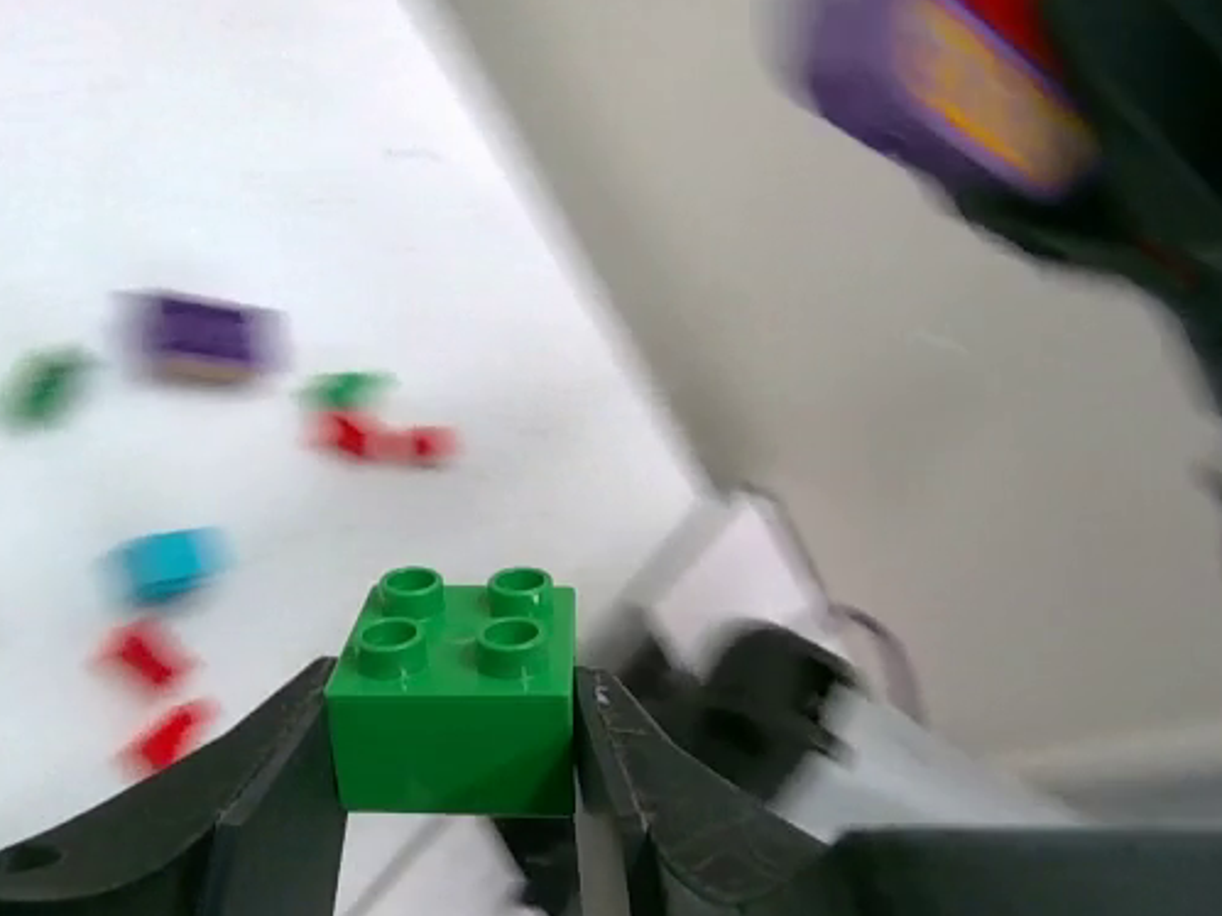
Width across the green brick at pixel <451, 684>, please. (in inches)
1.3 inches.
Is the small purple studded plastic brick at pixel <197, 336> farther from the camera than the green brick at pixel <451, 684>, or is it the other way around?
The small purple studded plastic brick.
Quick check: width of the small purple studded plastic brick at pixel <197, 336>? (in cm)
3.5 centimeters.
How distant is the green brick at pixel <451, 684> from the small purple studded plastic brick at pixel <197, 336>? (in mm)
350 millimeters.
